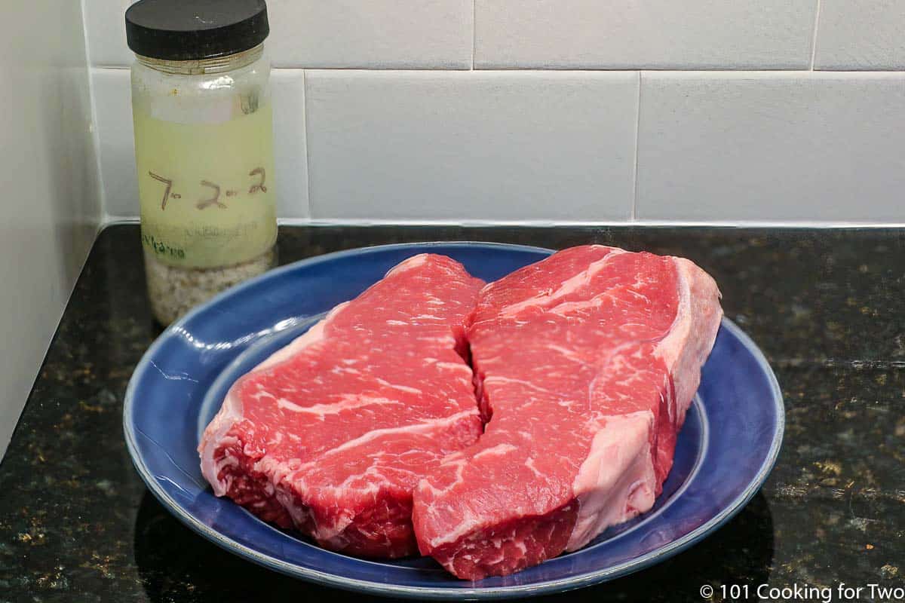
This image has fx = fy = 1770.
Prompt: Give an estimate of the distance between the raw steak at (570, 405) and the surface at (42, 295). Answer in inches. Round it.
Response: 10 in

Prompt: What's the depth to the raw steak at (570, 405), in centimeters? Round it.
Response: 72 cm

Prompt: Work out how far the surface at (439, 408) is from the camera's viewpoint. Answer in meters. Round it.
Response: 0.73 m

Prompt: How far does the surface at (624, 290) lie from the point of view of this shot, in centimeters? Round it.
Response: 77 cm

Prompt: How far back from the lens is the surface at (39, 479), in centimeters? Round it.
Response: 75 cm

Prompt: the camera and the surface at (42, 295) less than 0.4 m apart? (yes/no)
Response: no

